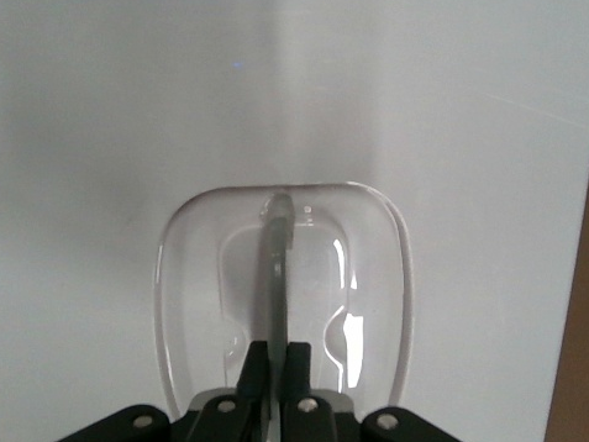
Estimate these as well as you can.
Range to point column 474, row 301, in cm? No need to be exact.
20
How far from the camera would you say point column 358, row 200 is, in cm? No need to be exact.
17
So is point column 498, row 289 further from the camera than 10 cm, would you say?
Yes.
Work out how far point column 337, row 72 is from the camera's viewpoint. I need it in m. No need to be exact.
0.16
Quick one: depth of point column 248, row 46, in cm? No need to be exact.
15
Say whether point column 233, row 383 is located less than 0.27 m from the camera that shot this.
Yes.
